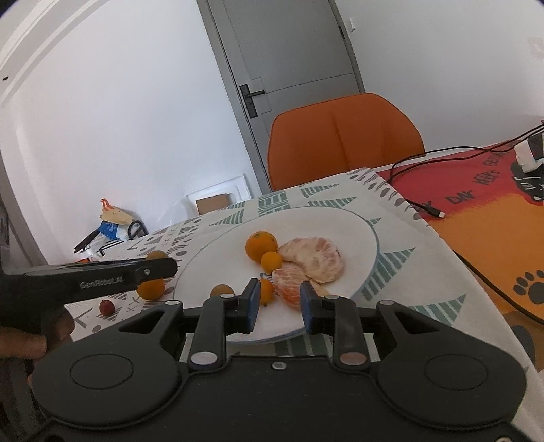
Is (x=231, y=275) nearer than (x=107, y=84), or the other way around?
(x=231, y=275)

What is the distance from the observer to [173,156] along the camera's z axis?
1.640 meters

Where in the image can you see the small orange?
(266, 290)

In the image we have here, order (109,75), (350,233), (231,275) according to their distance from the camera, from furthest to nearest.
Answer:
(109,75)
(231,275)
(350,233)

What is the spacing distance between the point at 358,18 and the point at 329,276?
5.040 ft

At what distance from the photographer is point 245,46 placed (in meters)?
1.343

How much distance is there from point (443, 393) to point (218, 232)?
41.5cm

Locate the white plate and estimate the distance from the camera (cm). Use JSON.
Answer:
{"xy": [360, 231], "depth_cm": 24.0}

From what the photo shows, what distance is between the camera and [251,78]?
1.441 meters

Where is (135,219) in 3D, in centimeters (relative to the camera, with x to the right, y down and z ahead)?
(-116.2, -4.2, 182.3)

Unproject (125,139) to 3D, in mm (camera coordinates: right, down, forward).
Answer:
(-1146, -633, 1560)

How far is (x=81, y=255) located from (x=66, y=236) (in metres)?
0.327

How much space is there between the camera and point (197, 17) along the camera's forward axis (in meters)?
1.223

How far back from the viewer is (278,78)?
56.89 inches

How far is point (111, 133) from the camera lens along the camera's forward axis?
5.015ft

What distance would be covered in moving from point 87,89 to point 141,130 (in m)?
0.673

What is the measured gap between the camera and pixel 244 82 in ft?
4.760

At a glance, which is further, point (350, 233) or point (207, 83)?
point (207, 83)

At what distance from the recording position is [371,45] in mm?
1092
